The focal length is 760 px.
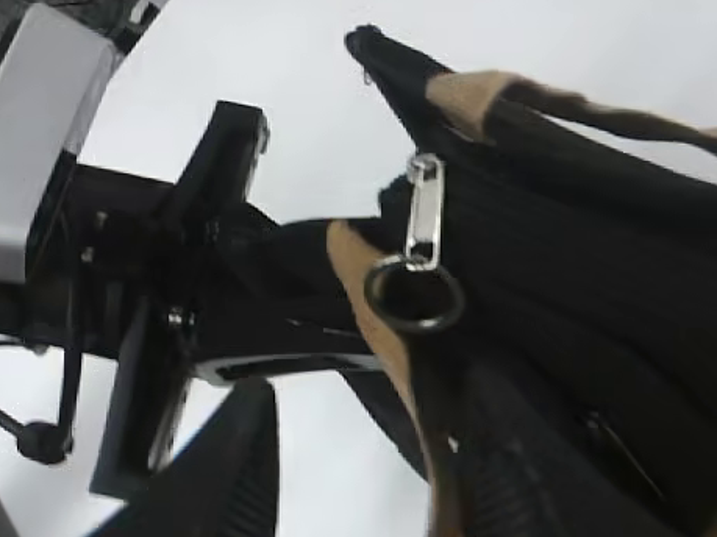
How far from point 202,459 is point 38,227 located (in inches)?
5.03

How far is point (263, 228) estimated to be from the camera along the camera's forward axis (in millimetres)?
237

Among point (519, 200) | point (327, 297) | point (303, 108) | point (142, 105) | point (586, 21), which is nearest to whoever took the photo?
point (519, 200)

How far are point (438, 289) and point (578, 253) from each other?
0.035m

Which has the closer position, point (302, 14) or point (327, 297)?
point (327, 297)

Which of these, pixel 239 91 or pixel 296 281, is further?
pixel 239 91

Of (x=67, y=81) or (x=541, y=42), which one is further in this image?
(x=541, y=42)

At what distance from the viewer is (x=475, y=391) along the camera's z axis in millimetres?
110

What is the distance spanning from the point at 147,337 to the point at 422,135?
0.109 meters

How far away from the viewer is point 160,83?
65.8 centimetres

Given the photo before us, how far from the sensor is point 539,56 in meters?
0.421

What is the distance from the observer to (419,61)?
0.225 m

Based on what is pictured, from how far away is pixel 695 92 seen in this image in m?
0.356

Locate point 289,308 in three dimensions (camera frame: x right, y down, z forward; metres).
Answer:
(-0.022, 0.013, 0.246)

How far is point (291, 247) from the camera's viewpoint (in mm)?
231

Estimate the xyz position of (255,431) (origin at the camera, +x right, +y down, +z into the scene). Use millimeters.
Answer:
(-13, 21, 99)

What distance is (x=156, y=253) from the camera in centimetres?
24.9

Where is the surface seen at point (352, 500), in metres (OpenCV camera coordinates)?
(-0.003, 0.115, 0.379)

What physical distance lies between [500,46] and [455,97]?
255mm

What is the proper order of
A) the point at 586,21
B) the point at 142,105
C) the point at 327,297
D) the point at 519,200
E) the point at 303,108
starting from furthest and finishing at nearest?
the point at 142,105 > the point at 303,108 > the point at 586,21 > the point at 327,297 > the point at 519,200

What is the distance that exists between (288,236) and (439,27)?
0.296m

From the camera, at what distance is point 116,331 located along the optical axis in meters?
0.248
